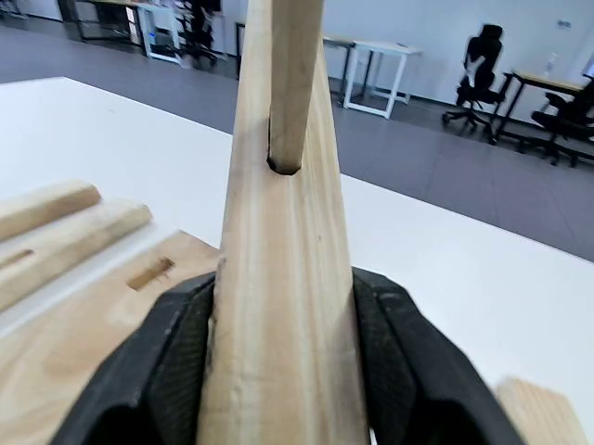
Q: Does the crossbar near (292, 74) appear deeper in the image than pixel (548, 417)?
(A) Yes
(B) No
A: B
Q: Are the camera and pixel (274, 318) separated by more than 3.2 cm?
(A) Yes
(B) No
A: A
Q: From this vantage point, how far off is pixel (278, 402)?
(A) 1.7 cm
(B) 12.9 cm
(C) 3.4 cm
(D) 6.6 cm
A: D
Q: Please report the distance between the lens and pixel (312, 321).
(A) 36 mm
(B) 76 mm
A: B
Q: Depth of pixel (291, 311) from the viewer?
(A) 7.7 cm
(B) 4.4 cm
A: A
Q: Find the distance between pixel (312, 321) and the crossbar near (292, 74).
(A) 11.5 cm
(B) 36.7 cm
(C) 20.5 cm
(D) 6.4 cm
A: D
